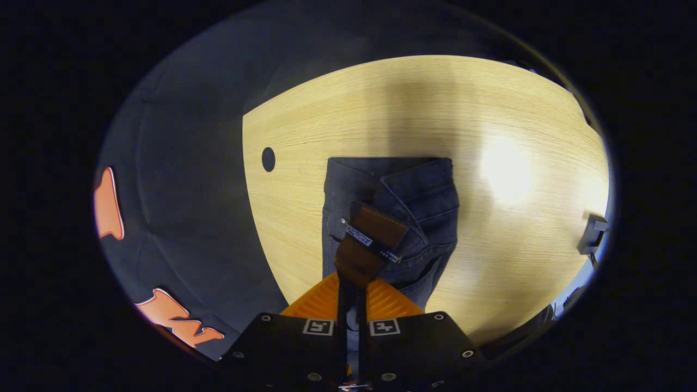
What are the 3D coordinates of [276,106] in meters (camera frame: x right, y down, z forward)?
(-0.150, -0.218, 0.290)

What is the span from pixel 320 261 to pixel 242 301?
15.16 inches

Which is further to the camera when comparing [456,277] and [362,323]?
[456,277]

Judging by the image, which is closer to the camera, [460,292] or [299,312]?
[299,312]

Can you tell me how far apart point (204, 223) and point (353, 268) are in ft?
1.402

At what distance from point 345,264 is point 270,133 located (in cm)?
33.2

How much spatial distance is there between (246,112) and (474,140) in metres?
0.529

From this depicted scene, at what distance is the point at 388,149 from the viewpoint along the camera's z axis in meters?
0.197

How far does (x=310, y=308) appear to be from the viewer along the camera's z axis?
3.20 inches

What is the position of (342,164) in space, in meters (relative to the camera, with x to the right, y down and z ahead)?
(-0.010, -0.054, 0.231)

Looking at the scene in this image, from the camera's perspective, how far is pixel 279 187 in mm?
338

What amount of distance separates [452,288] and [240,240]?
51.7cm

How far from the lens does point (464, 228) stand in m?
0.169

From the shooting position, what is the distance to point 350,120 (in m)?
0.212

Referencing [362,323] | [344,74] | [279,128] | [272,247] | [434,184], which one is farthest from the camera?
[272,247]

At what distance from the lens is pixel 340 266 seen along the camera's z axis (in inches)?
5.01

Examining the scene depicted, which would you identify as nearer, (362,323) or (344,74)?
(362,323)

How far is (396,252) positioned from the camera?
10.2 centimetres

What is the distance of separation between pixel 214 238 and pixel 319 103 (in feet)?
1.448

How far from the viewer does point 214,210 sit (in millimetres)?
352

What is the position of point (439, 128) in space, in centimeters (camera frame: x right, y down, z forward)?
(9.7, -8.8, 15.6)

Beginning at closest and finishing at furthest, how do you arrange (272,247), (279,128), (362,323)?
(362,323) → (279,128) → (272,247)

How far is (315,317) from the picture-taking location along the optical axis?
7.3 cm
